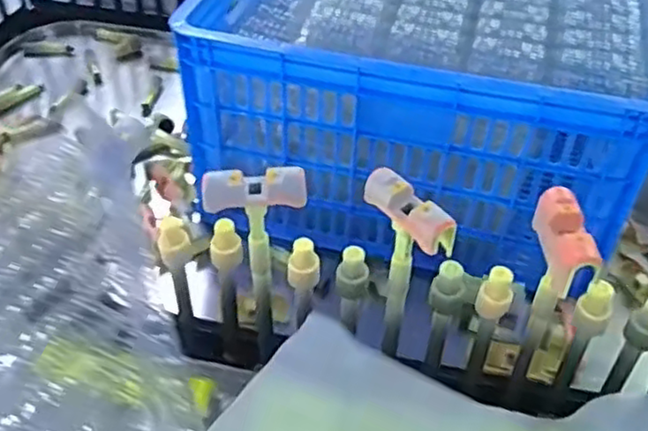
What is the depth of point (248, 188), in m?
0.478
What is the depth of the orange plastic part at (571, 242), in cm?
47.1
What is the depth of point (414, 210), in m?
0.471
